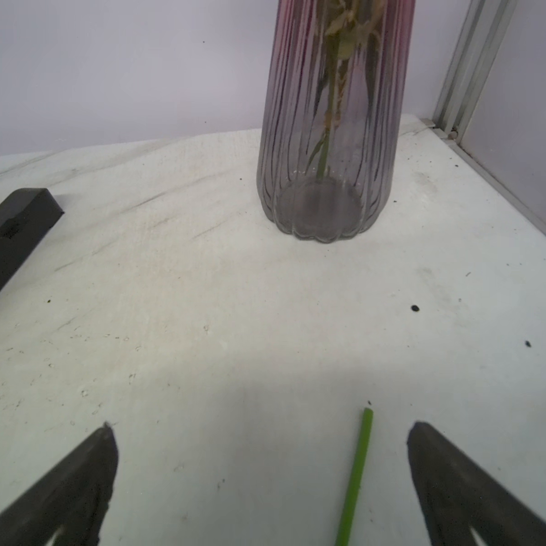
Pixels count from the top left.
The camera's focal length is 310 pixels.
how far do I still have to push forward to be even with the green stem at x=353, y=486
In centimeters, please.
roughly 1.9 centimeters
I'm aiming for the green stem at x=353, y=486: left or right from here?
right
